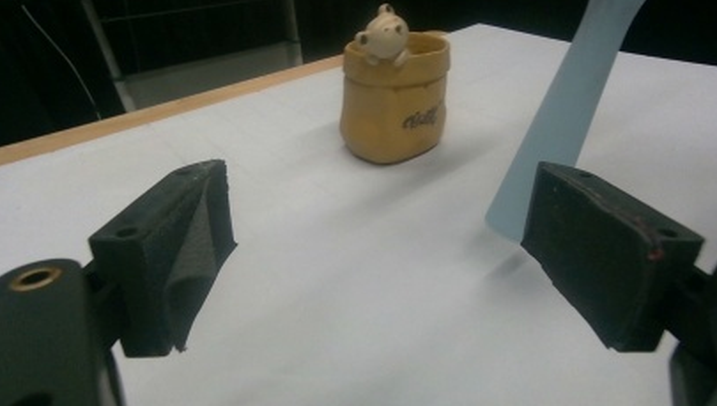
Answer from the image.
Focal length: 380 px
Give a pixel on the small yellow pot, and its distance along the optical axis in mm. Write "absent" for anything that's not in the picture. (x=393, y=96), 258 mm
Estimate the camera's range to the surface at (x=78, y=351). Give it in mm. 50
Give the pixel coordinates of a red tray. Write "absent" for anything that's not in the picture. absent
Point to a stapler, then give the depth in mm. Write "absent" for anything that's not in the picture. absent
